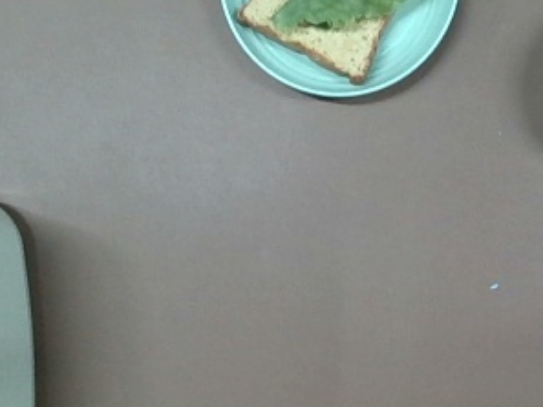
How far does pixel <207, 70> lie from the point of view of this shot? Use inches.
25.4
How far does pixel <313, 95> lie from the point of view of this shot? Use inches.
24.8
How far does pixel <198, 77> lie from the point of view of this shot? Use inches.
25.4
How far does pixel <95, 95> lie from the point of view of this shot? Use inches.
26.0
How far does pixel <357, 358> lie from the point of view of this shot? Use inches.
24.1
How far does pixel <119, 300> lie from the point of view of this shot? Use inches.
25.7
